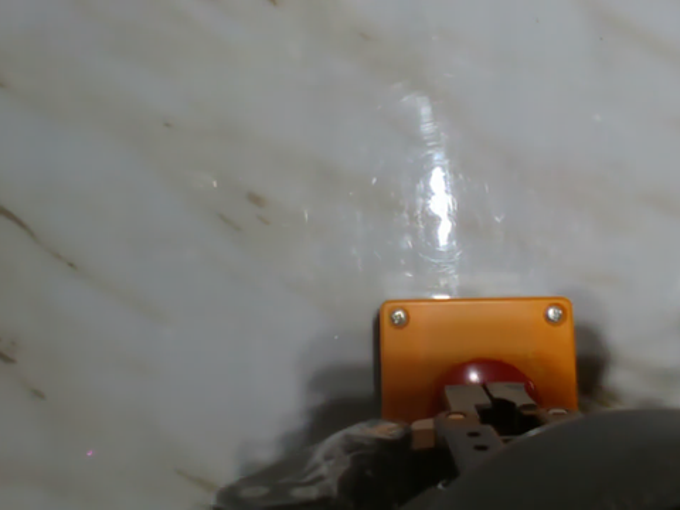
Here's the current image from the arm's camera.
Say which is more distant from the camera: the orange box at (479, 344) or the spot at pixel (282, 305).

The spot at pixel (282, 305).

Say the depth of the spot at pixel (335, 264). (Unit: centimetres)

31 centimetres.

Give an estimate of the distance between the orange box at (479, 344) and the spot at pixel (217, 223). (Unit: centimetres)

14 centimetres.

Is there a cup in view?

No, there's no cup.

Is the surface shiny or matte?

Shiny, with a bright reflection.

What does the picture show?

A robot gripper is positioned over a red button on an orange box, which sits on a glossy, marble-patterned surface.

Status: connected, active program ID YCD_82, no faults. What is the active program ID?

The active program ID is YCD_82.

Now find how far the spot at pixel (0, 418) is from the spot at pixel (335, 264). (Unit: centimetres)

17 centimetres.

